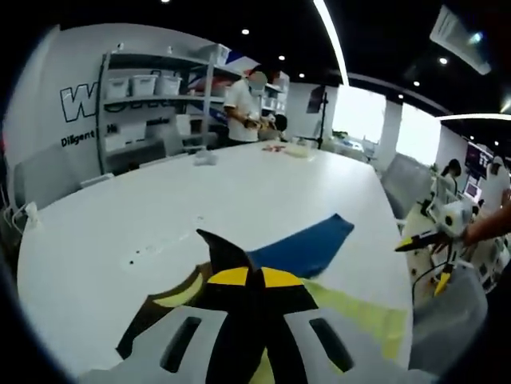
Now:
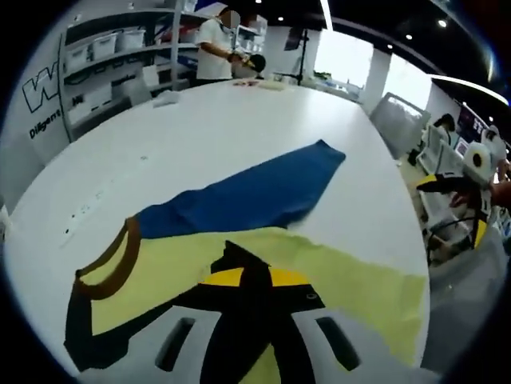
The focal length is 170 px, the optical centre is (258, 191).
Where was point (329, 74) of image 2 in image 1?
[346, 133]
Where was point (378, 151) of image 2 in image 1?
[384, 216]
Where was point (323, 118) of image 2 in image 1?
[339, 189]
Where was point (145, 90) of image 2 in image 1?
[178, 138]
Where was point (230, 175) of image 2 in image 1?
[271, 242]
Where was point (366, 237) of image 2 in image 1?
[362, 284]
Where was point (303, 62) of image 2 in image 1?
[322, 125]
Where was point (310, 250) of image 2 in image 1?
[324, 292]
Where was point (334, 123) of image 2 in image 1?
[349, 193]
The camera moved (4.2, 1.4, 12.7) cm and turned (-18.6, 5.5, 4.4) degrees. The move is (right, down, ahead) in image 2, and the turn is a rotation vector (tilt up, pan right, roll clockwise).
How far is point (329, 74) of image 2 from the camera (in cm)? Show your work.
Match in image 1: (346, 133)
Lens distortion: too large to triangulate
Depth by eye ≈ 283.5 cm
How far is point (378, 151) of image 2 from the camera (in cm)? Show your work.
Match in image 1: (384, 216)
Lens distortion: too large to triangulate
Depth by eye ≈ 45.7 cm
